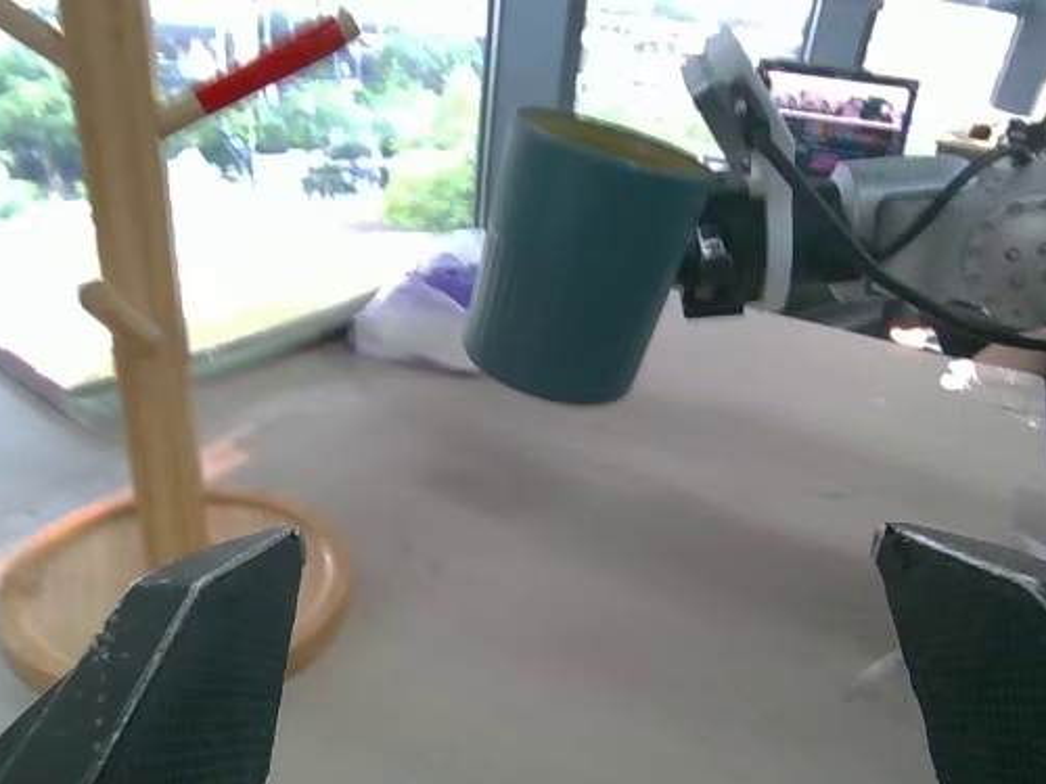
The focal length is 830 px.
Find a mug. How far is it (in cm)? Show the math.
Position in the image: (580, 260)
Edge pixels: (488, 231), (667, 291)
Span in pixels = sqrt((667 - 488)^2 + (291 - 231)^2) = 189 px
Actual span: about 7.9 cm
Distance from the camera = focal length * actual span / span in pixels = 830 * 7.9 / 189 = 34.7 cm
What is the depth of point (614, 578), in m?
0.34
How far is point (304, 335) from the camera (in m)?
0.51
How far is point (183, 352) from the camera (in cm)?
24.8
